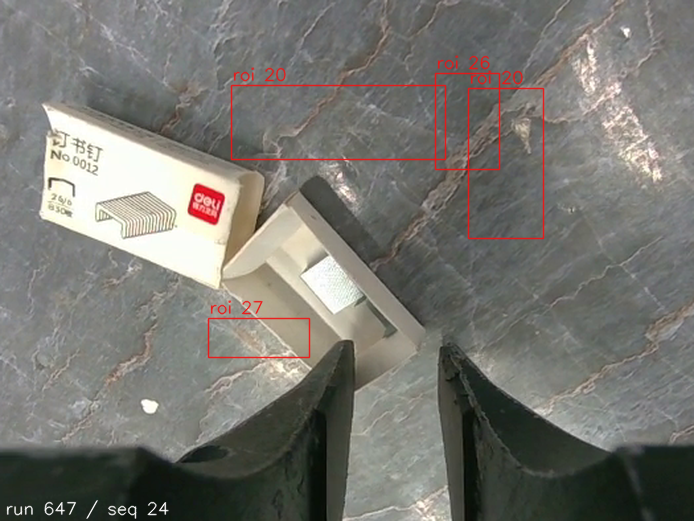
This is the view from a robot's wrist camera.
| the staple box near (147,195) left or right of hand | left |
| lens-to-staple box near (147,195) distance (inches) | 5 |
